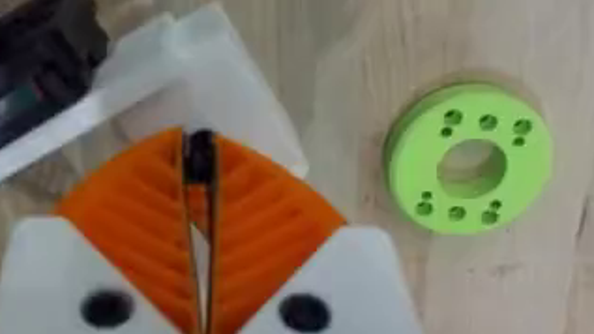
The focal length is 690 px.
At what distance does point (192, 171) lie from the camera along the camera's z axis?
18.8cm

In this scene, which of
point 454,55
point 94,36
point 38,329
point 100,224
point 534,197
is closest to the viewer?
point 38,329

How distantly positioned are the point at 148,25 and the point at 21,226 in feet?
0.248

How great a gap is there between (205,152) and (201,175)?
12mm

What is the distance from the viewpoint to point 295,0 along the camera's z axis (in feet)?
1.172

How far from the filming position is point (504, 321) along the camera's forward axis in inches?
18.65

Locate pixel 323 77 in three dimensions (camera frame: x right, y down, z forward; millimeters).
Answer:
(14, -49, 379)

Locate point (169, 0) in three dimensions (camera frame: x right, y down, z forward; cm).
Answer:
(-6.6, -8.7, 34.8)

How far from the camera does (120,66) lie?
176 mm

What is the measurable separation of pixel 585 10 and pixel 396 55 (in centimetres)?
9.9

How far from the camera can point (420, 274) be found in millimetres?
449

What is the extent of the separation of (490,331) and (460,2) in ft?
0.731

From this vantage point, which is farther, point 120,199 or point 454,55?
point 454,55

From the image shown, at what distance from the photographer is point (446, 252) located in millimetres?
443

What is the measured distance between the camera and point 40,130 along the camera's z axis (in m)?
0.168

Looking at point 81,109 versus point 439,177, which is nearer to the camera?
point 81,109

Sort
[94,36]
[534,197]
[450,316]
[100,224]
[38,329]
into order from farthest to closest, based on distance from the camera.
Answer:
[450,316] → [534,197] → [94,36] → [100,224] → [38,329]

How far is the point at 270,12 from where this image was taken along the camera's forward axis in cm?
35.9

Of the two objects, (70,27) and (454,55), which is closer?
(70,27)

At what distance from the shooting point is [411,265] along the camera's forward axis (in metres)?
0.444

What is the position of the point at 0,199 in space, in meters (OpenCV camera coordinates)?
(-0.177, 0.020, 0.392)

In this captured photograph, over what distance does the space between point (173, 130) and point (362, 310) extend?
7.4 centimetres
